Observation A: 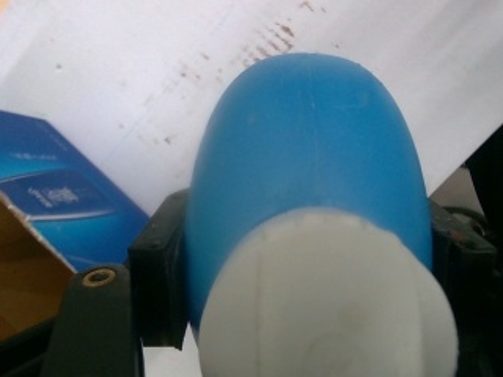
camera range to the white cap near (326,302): 2.0 inches.
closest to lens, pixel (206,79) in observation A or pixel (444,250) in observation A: Pixel (444,250) in observation A.
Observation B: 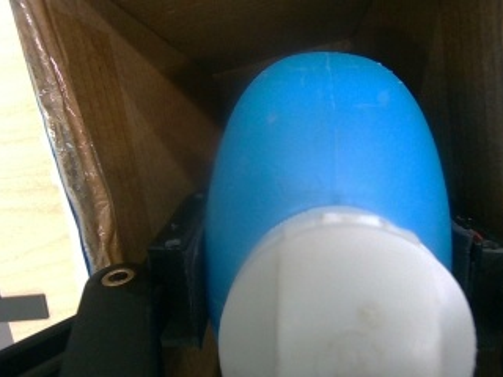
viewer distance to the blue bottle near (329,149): 2.5 inches.
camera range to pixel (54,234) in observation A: 10.1 inches.
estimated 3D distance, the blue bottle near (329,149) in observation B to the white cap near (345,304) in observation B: 1.1 inches.
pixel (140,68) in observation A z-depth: 15.5 inches.
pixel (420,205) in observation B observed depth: 2.6 inches.
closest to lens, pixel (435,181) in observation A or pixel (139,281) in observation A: Pixel (139,281) in observation A.
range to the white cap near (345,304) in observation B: 1.9 inches.
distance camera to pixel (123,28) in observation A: 15.4 inches.
